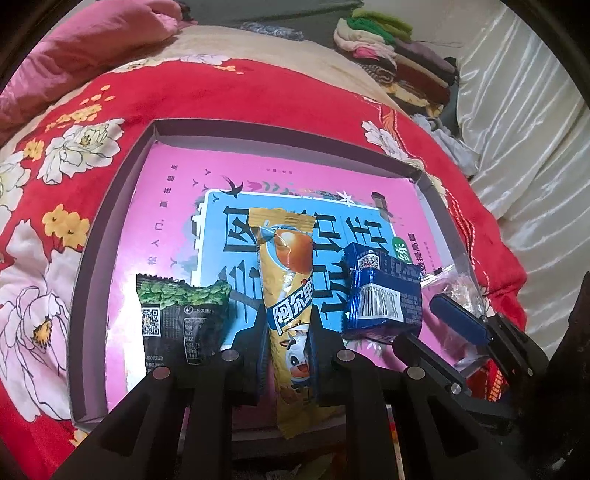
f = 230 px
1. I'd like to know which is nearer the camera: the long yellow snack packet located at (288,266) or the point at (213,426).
the point at (213,426)
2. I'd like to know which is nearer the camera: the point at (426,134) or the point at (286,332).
the point at (286,332)
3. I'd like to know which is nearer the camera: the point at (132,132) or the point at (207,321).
the point at (207,321)
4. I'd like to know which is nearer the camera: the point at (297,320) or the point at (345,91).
the point at (297,320)
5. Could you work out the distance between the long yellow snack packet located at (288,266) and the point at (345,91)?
approx. 20.1 inches
